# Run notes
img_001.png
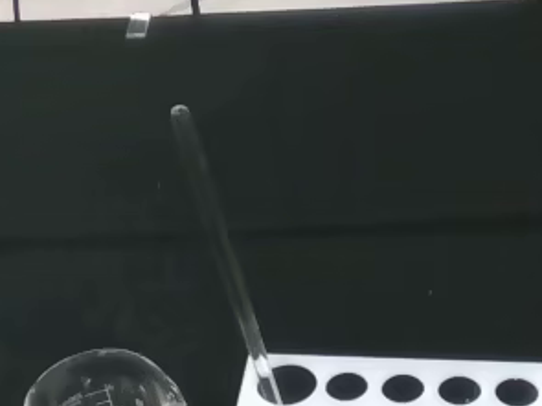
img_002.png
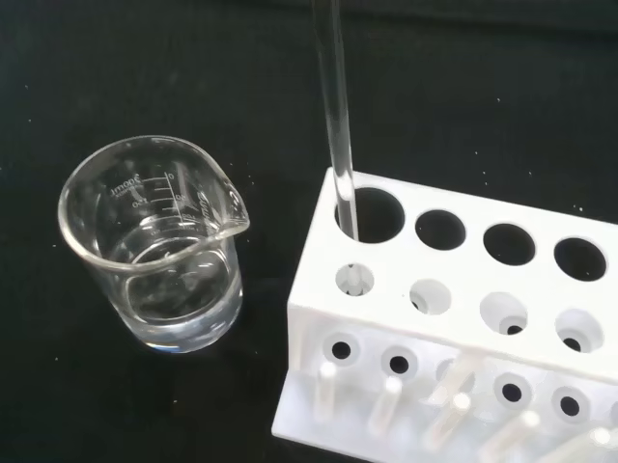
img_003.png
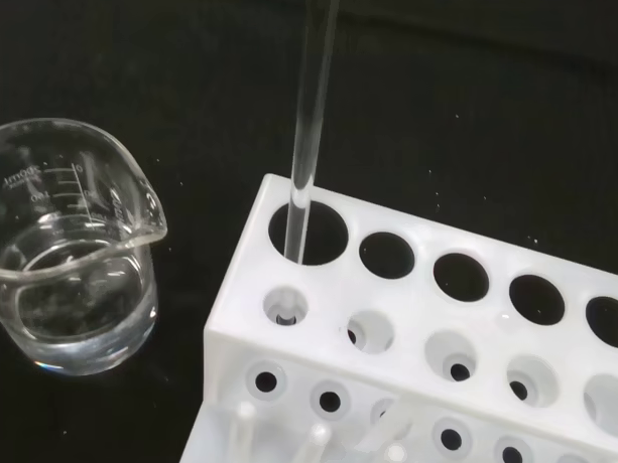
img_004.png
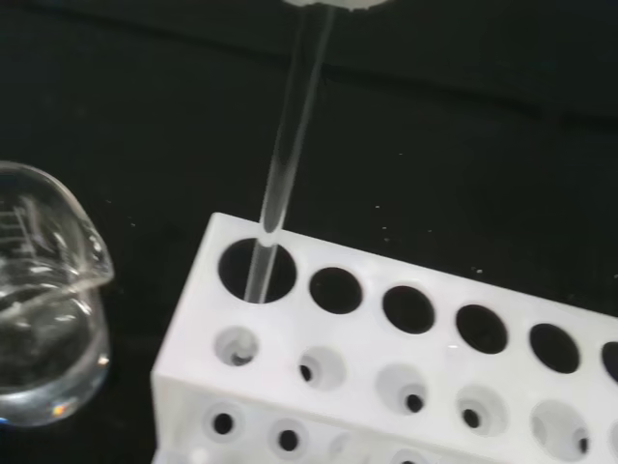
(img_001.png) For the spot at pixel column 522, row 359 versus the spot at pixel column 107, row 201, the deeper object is the spot at pixel column 107, row 201.
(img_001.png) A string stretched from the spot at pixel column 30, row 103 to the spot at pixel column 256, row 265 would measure 299 mm.
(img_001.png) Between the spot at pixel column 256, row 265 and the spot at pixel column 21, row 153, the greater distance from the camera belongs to the spot at pixel column 21, row 153.
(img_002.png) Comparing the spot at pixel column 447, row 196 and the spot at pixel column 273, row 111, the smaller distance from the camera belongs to the spot at pixel column 447, row 196.
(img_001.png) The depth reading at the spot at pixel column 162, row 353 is 719 mm.
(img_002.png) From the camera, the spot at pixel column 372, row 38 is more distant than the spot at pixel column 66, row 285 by 110 mm.
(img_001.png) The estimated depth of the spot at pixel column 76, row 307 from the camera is 761 mm.
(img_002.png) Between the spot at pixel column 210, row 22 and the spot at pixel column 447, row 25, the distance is 178 mm.
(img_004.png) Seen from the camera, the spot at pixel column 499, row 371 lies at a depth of 214 mm.
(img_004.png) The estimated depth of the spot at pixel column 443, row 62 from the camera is 466 mm.
